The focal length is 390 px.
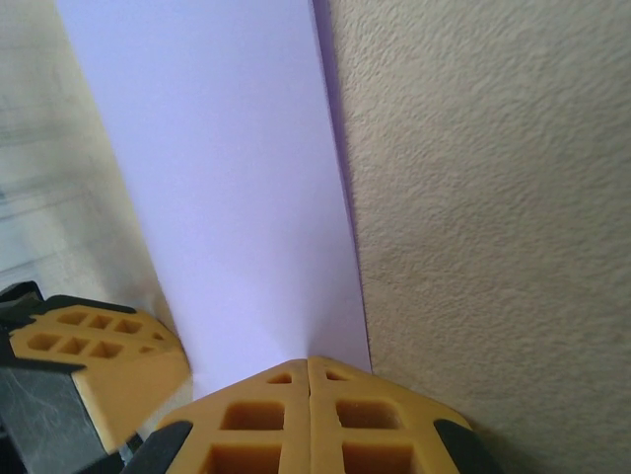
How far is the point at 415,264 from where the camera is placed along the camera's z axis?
0.198 ft

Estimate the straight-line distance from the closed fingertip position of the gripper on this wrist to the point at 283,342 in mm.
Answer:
12

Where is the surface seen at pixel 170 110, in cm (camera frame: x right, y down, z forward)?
(-3.6, -3.1, 9.7)

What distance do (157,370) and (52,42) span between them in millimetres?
128

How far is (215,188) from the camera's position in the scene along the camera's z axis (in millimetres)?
95

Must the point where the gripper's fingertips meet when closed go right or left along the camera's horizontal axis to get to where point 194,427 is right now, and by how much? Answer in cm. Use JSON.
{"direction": "left", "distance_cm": 2.0}

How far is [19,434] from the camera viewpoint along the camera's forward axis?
0.13 meters

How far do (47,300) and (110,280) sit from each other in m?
0.05

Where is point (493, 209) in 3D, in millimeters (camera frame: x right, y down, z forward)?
(23, -3, 48)

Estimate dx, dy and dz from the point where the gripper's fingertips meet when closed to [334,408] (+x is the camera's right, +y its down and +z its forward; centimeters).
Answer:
(0.3, -0.4, -2.6)

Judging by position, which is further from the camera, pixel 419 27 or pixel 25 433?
pixel 25 433

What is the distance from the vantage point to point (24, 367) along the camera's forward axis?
0.13m

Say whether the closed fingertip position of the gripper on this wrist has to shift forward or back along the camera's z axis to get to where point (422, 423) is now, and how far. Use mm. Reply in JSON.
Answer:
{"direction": "back", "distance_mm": 31}

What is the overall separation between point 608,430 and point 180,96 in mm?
99

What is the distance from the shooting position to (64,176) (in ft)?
0.68

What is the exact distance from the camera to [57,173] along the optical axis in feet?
0.71

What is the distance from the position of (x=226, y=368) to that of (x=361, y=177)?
0.10m

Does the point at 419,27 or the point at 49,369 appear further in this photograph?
the point at 49,369

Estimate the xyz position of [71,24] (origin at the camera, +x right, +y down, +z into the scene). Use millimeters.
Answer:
(-76, -66, 121)

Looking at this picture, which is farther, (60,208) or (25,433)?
(60,208)

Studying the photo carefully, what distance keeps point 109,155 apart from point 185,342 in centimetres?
7.8

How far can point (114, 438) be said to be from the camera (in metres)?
0.14

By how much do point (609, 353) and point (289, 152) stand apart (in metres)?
0.06

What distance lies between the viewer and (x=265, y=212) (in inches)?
3.30

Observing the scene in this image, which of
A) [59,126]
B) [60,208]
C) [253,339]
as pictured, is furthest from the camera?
[60,208]

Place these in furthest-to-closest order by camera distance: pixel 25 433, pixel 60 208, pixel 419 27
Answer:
pixel 60 208 → pixel 25 433 → pixel 419 27

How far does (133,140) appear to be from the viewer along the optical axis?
4.73 inches
